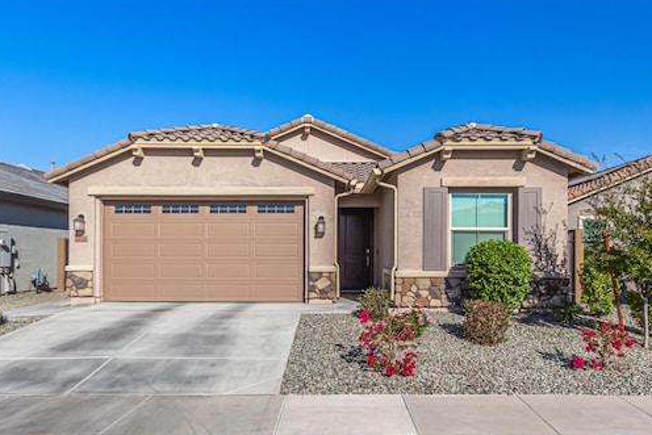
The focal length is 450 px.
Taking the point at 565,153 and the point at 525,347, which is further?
the point at 565,153

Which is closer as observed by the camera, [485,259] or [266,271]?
[485,259]

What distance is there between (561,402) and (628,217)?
3.80 metres

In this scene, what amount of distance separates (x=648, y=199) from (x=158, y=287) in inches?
398

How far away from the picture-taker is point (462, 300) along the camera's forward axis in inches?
377

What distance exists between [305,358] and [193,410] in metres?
2.04

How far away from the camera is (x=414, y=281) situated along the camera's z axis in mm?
9702

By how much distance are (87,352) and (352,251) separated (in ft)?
26.5

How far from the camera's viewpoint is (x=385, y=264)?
36.2ft

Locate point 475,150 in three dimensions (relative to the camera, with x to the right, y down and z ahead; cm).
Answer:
(326, -145, 986)

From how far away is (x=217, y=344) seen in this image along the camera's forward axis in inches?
276

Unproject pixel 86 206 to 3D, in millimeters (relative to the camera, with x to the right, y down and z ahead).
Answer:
(-5815, -244, 10785)

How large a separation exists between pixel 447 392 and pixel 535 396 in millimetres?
990

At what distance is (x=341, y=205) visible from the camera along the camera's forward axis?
41.8 feet

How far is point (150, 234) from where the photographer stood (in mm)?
10870

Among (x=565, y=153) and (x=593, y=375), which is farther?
(x=565, y=153)

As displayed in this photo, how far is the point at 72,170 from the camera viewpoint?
10692 mm

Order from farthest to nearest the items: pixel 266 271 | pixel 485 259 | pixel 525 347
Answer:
1. pixel 266 271
2. pixel 485 259
3. pixel 525 347

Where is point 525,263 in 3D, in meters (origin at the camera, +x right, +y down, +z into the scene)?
(3.85, 0.90, 8.62)

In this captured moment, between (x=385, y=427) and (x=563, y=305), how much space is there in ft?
19.1

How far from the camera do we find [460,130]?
997cm

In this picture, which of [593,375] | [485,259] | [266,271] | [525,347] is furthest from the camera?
[266,271]

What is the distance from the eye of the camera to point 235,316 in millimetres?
8985
